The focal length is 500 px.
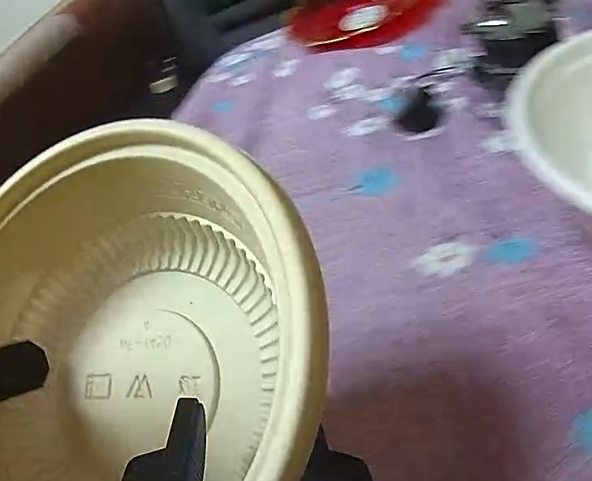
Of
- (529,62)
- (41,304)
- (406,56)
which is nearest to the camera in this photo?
(41,304)

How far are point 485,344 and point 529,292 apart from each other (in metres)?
0.031

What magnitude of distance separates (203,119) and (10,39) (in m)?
2.091

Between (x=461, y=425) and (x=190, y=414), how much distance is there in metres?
0.118

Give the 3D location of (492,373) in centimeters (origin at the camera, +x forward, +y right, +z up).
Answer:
(18.6, 8.1, -5.2)

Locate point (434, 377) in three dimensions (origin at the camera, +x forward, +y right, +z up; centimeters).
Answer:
(19.7, 5.9, -5.6)

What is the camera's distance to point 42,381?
0.148 metres

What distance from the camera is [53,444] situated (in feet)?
0.482

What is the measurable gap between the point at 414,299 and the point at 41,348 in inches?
6.43

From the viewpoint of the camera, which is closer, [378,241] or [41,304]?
[41,304]

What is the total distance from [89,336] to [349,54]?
0.379 meters

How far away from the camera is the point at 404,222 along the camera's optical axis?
0.268 m

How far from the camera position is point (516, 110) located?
0.196 meters

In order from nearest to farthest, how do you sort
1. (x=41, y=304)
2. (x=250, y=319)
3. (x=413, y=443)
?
(x=250, y=319) → (x=41, y=304) → (x=413, y=443)

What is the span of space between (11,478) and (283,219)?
0.131m

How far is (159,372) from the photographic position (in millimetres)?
148

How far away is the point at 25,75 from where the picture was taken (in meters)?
1.181

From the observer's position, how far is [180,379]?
144 millimetres

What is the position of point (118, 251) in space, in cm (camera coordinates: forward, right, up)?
(16.3, -6.0, -0.3)

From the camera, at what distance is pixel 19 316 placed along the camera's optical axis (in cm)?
15.7

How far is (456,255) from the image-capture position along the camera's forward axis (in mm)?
235

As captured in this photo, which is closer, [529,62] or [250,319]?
[250,319]

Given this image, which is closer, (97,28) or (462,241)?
(462,241)
